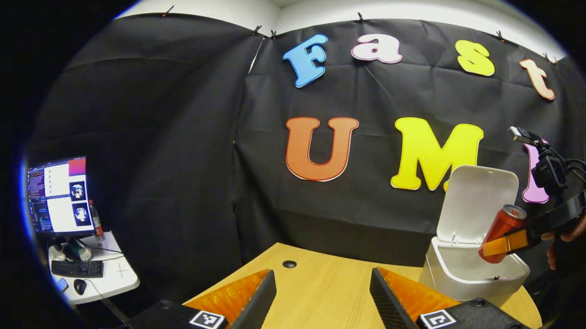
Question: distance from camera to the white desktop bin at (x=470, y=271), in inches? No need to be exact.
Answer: Roughly 9in

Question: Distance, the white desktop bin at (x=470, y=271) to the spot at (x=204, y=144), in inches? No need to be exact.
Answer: Roughly 36in

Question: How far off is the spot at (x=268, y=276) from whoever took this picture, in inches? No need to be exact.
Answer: Roughly 5in

